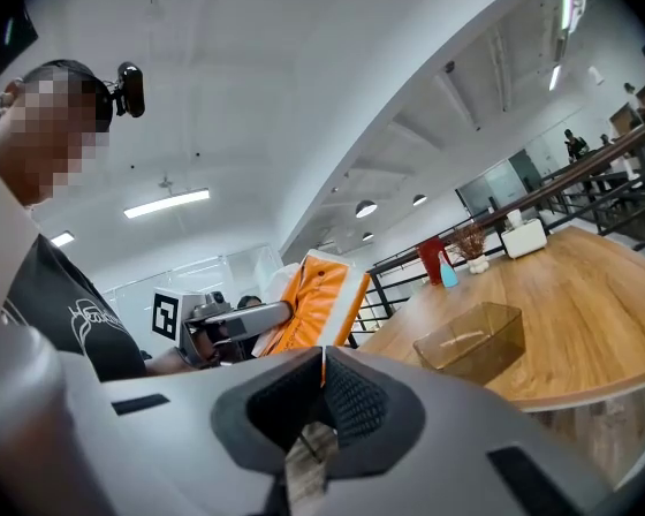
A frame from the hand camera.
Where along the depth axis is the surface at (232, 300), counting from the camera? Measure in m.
3.031 meters

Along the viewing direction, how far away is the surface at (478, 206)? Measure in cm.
475.8 centimeters

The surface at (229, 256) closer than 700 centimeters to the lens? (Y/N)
Y

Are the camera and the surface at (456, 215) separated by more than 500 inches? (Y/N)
N

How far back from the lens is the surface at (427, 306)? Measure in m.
0.745 meters

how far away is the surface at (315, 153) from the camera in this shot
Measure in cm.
207.7 centimeters

